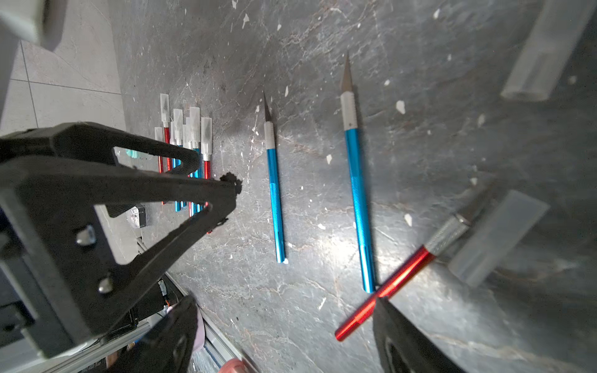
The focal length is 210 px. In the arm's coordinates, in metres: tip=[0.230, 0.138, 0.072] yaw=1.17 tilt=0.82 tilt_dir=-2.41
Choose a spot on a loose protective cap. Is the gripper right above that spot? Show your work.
Loose protective cap: at (497, 238)
Going straight down, the gripper lands at: (356, 256)
Offset right in the picture ≈ 0.064 m
Offset up in the picture ≈ 0.030 m
Picture right, in the arm's axes = (cos(yaw), sin(yaw)) = (cos(1.17), sin(1.17)) = (0.390, 0.921)
Picture up, in the arm's axes = (-sin(yaw), cos(yaw)) = (-0.921, 0.390)
Move = offset right × picture right + offset up × picture up = 0.064 × (0.390, 0.921) + 0.030 × (-0.921, 0.390) = (-0.003, 0.071) m
Goal = tip + move = (0.230, 0.138) + (-0.003, 0.071) = (0.227, 0.209) m
Distance to move = √((-0.003)² + 0.071²) = 0.071 m
Lined up (within 0.02 m)? 0.071 ≥ 0.02, so no
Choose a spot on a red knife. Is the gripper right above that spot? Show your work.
Red knife: at (397, 280)
Going straight down, the gripper lands at: (356, 256)
Offset right in the picture ≈ 0.028 m
Offset up in the picture ≈ -0.002 m
Picture right, in the arm's axes = (cos(yaw), sin(yaw)) = (cos(1.17), sin(1.17)) = (0.390, 0.921)
Picture up, in the arm's axes = (-sin(yaw), cos(yaw)) = (-0.921, 0.390)
Move = offset right × picture right + offset up × picture up = 0.028 × (0.390, 0.921) + (-0.002) × (-0.921, 0.390) = (0.013, 0.025) m
Goal = tip + move = (0.230, 0.138) + (0.013, 0.025) = (0.243, 0.163) m
Distance to move = √(0.013² + 0.025²) = 0.028 m
Lined up (within 0.02 m)? 0.028 ≥ 0.02, so no
